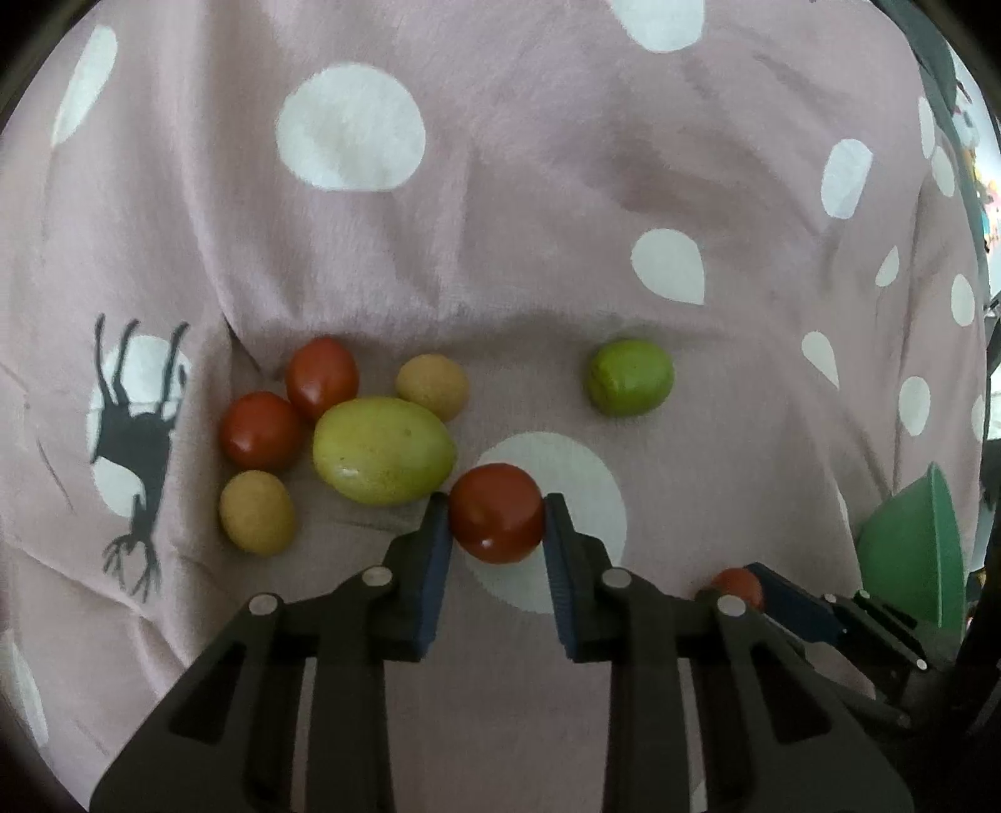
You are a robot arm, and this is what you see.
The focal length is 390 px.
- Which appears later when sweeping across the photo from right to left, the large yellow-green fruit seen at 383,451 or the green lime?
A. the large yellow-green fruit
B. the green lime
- A
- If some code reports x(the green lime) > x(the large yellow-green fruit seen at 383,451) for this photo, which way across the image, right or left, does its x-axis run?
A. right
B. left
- A
